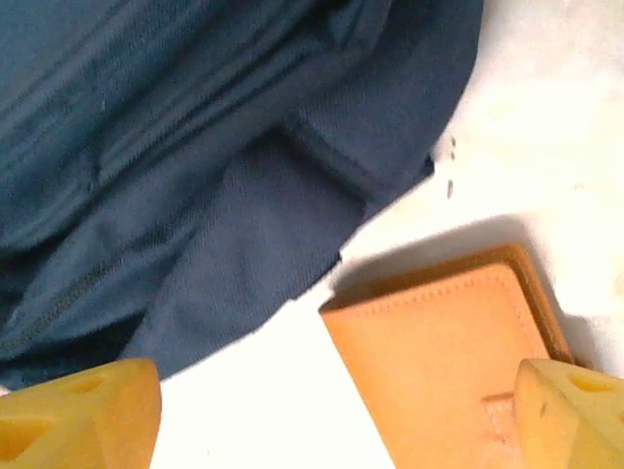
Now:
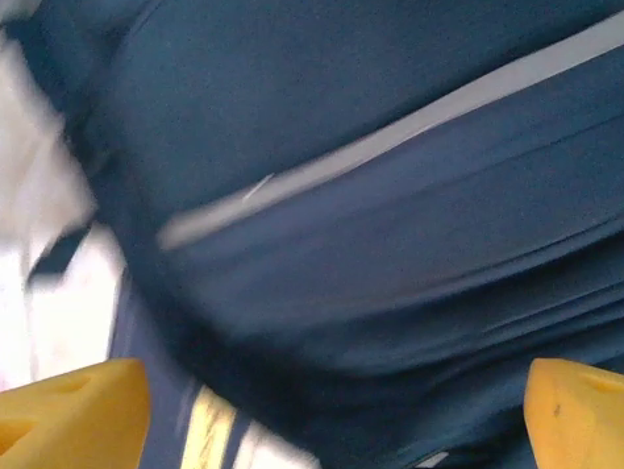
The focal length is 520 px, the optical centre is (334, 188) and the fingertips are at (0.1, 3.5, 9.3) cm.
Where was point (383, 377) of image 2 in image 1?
[32, 248]
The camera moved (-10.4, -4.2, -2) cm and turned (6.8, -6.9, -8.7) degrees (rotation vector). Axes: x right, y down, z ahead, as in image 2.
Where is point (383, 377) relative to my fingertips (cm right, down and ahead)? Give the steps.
Match in image 1: (32, 248)
Lens distortion: small
Corrected for the turn = (32, 248) rotated by (-6.8, 6.9, 8.7) degrees = (97, 266)
Parallax in x = 97 - 383 = -286 px
Pixels from centre = 97 - 334 = -237 px
Depth = (focal length * move right - pixels from centre * move ahead) / parallax = (520 * (-10.4) - (-237) * (-2)) / (-286) = (-5408 - 474) / (-286) = -5882 / (-286) = 20.6 cm
Right of the camera = (x - centre x) * depth / focal length = (383 - 334) * 20.6 / 520 = 1.9 cm
Down from the camera = (y - centre y) * depth / focal length = (377 - 188) * 20.6 / 520 = 7.5 cm
Offset = (right, down, depth) - fingertips = (1.9, 7.5, 20.6) - (0.1, 3.5, 9.3) = (1.8, 4.0, 11.3) cm
Is that point where the fingertips would close? no
